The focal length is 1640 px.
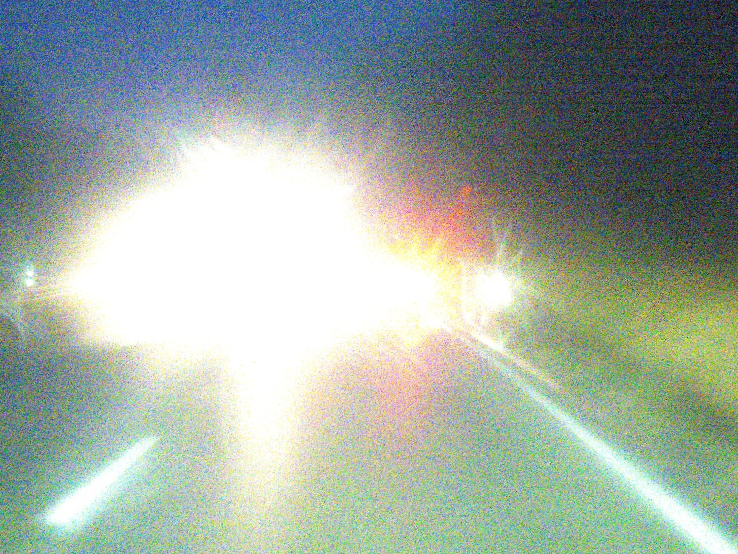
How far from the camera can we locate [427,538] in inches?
338

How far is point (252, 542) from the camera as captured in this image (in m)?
8.66

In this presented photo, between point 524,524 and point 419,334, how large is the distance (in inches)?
634

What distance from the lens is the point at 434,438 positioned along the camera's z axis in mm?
13083

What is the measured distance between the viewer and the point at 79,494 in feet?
32.0

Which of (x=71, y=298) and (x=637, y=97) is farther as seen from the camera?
(x=637, y=97)

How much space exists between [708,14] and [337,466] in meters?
20.2

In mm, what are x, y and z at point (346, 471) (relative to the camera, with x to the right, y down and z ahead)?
(-157, 1312, 11152)

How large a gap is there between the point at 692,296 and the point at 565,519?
1545cm

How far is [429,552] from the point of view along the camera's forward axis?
8.25 metres

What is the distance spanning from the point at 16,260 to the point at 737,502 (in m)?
22.9

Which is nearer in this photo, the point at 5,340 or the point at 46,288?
the point at 5,340

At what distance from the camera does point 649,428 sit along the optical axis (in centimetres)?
1416

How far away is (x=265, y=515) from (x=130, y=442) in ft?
11.6

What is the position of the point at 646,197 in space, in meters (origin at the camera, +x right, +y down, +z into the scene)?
(6.54, -1.87, 38.63)

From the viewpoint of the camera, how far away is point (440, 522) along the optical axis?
941cm

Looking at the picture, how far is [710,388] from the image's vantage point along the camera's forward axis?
16466 mm

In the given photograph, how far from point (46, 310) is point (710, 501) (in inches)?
870

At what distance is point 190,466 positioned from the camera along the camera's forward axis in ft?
36.5

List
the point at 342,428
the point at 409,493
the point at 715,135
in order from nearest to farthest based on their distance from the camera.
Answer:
the point at 409,493
the point at 342,428
the point at 715,135

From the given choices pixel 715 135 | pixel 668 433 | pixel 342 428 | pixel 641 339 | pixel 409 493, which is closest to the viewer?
pixel 409 493

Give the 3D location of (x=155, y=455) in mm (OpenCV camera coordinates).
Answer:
(-1563, 1296, 12071)

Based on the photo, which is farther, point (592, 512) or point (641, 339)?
point (641, 339)
